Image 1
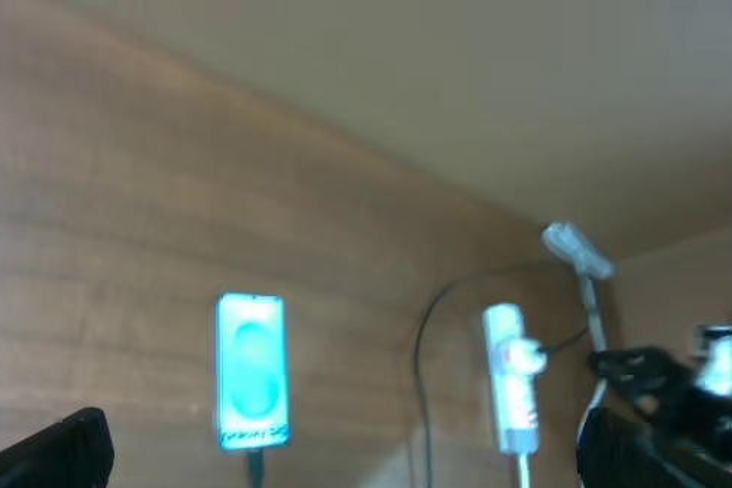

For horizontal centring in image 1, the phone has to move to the right.
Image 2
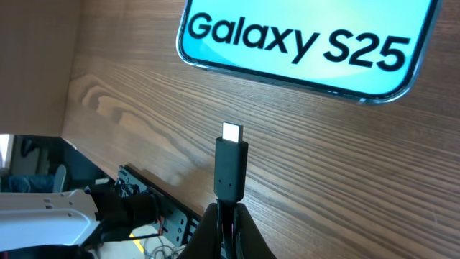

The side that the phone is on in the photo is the right.
